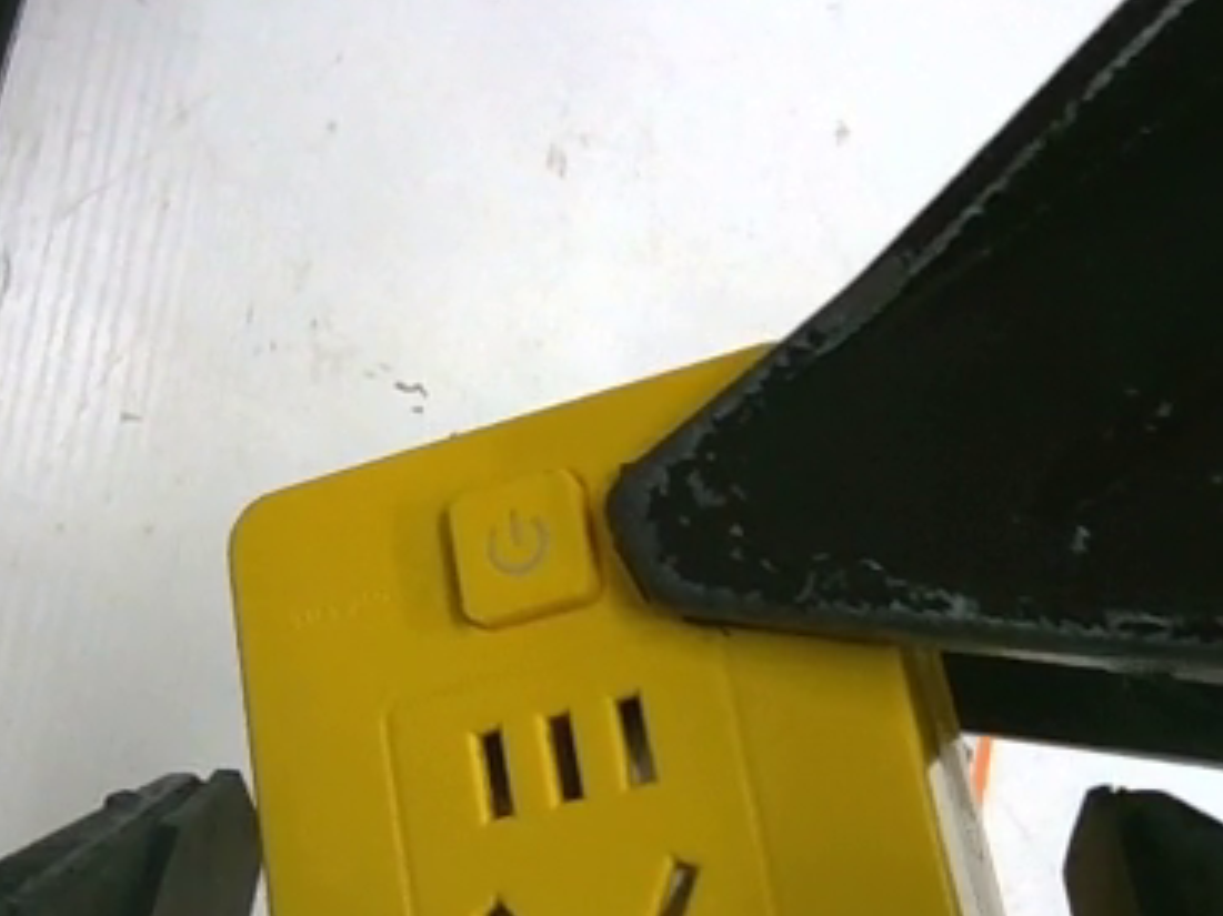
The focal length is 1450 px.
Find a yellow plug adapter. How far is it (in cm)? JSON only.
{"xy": [631, 864], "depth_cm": 11.5}
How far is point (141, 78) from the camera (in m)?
0.324
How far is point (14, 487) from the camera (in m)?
0.303
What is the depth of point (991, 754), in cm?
51.0
